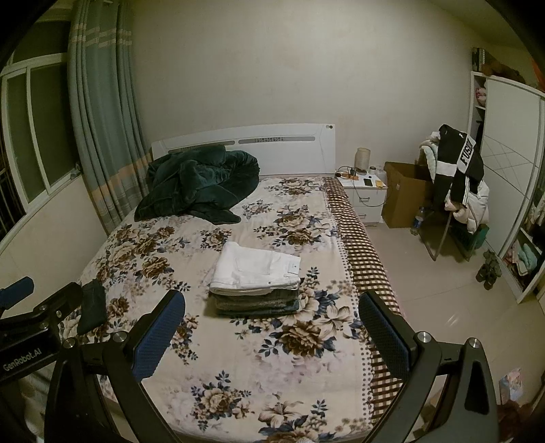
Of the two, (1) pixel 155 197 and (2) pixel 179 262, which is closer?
(2) pixel 179 262

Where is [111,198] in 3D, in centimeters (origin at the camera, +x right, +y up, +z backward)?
(-134.6, 28.4, -137.3)

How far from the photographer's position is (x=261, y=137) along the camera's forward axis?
5.905 feet

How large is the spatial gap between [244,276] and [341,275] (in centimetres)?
44.9

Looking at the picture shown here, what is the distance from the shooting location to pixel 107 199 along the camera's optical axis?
4.368 ft

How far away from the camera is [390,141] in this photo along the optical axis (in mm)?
1790

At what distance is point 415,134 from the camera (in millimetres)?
1699

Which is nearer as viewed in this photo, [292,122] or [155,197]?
[155,197]

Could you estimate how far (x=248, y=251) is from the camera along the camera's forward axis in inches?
32.05

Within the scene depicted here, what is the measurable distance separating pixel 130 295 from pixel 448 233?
9.642ft

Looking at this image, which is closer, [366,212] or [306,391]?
[306,391]

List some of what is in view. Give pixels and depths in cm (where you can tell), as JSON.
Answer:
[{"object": "cardboard box", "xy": [405, 194], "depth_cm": 170.4}, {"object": "wardrobe", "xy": [511, 170]}, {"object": "nightstand", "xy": [366, 194], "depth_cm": 175.9}]

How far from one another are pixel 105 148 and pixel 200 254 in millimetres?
1285

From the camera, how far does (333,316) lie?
2.395 feet

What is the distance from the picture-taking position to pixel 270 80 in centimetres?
150.9

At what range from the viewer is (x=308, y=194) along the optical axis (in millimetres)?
1565

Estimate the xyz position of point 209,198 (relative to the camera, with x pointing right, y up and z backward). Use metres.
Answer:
(-0.409, 0.222, -1.329)

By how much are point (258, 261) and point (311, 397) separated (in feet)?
1.719
